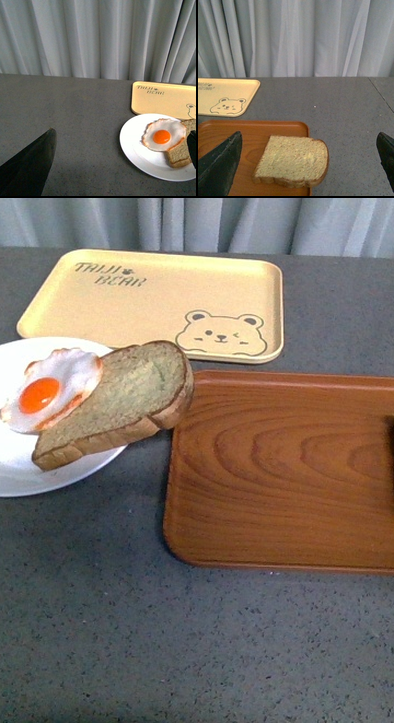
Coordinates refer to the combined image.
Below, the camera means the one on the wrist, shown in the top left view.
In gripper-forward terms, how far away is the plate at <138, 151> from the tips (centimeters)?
19.3 cm.
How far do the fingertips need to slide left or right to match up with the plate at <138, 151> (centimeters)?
Right 6.9 cm.
